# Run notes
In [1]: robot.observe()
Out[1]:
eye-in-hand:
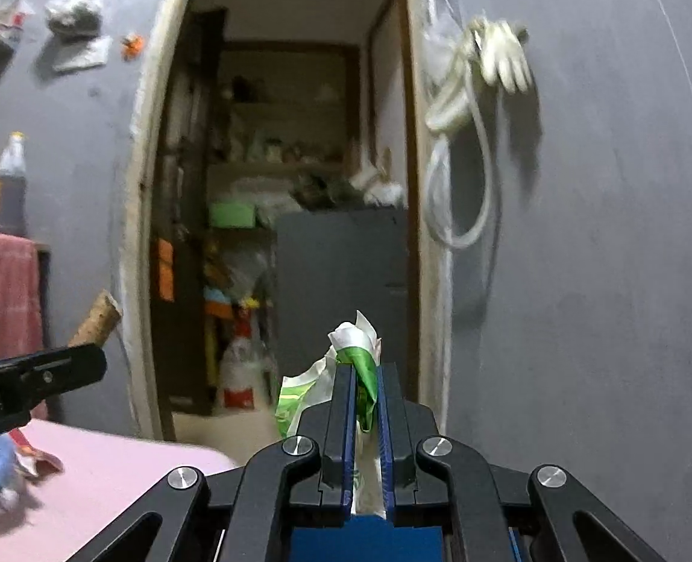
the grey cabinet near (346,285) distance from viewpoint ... 121.7 cm.
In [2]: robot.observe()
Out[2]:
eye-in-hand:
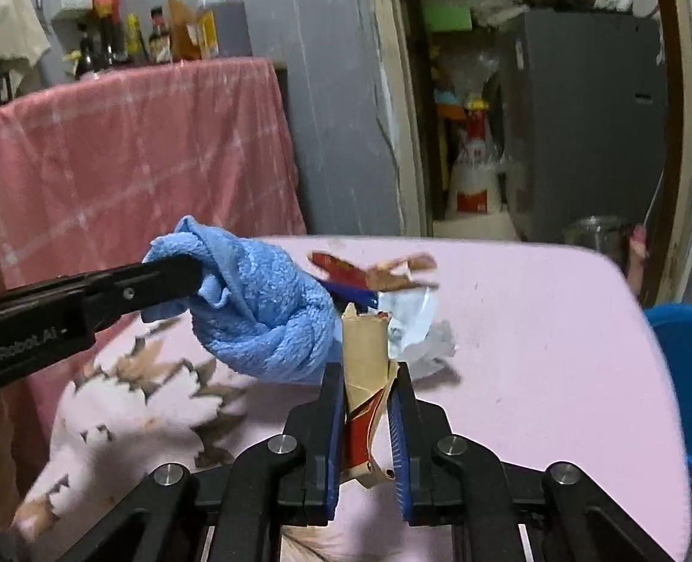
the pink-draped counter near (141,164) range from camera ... 37.3 cm.
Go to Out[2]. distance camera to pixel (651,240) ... 77.8 cm.
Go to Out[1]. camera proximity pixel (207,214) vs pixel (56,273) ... Pixel (56,273).
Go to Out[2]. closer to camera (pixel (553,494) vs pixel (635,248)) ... Pixel (553,494).
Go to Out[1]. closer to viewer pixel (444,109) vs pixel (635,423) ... Pixel (635,423).
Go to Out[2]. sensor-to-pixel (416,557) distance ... 12.3 cm.
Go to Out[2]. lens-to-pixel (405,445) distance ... 7.8 cm.
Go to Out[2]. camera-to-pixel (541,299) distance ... 26.6 cm.
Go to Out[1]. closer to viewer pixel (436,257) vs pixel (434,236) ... Pixel (434,236).
